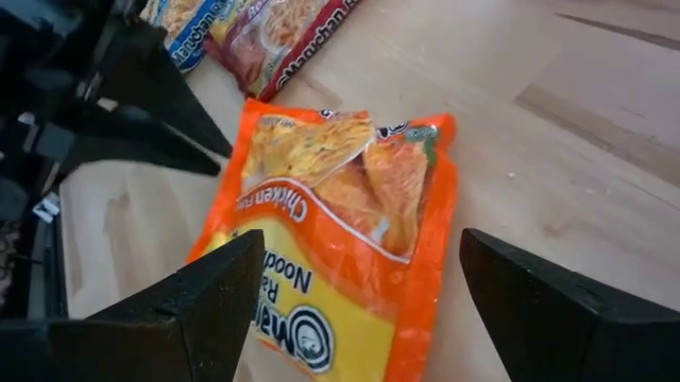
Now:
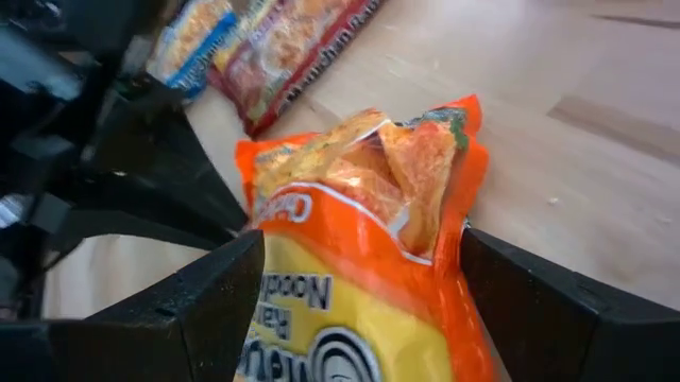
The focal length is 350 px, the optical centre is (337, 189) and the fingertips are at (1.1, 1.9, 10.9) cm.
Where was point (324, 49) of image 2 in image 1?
[320, 27]
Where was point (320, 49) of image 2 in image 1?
[316, 27]
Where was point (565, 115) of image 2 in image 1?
[528, 103]
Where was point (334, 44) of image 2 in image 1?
[329, 22]
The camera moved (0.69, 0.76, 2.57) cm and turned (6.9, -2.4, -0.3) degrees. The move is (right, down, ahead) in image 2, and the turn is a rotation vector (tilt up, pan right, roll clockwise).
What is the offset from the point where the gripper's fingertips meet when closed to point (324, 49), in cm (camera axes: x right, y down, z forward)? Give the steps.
Same point in image 1: (320, 27)
Lens distortion: small
With the camera's turn undone = (320, 27) rotated by (-6.9, 2.4, 0.3) degrees = (336, 76)
Shift in y = 76 − 49 = 27 px
Pixels from centre = 76 − 189 = -113 px
Depth = (focal length × move down − pixels from centre × move ahead) ÷ shift = (350 × 0.76 − (-113) × 2.57) ÷ 27 = (266 − (-290.41)) ÷ 27 = 556.41 ÷ 27 = 20.6 cm
Right of the camera = (x − centre x) × depth ÷ focal length = (324 − 337) × 20.6 ÷ 350 = -0.8 cm
Down from the camera = (y − centre y) × depth ÷ focal length = (49 − 189) × 20.6 ÷ 350 = -8.2 cm
Offset = (right, down, depth) − fingertips = (-0.8, -8.2, 20.6) − (1.1, 1.9, 10.9) = (-1.9, -10.1, 9.7) cm
Between the fingers? no
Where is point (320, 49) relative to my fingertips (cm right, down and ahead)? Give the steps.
Same point in image 1: (316, 27)
Lens distortion: small
With the camera's turn undone = (316, 27) rotated by (-6.9, 2.4, 0.3) degrees = (332, 76)
Shift in y = 76 − 49 = 27 px
Pixels from centre = 76 − 189 = -113 px
Depth = (focal length × move down − pixels from centre × move ahead) ÷ shift = (350 × 0.76 − (-113) × 2.57) ÷ 27 = (266 − (-290.41)) ÷ 27 = 556.41 ÷ 27 = 20.6 cm
Right of the camera = (x − centre x) × depth ÷ focal length = (320 − 337) × 20.6 ÷ 350 = -1.0 cm
Down from the camera = (y − centre y) × depth ÷ focal length = (49 − 189) × 20.6 ÷ 350 = -8.2 cm
Offset = (right, down, depth) − fingertips = (-1.0, -8.2, 20.6) − (1.1, 1.9, 10.9) = (-2.1, -10.1, 9.7) cm
Between the fingers? no
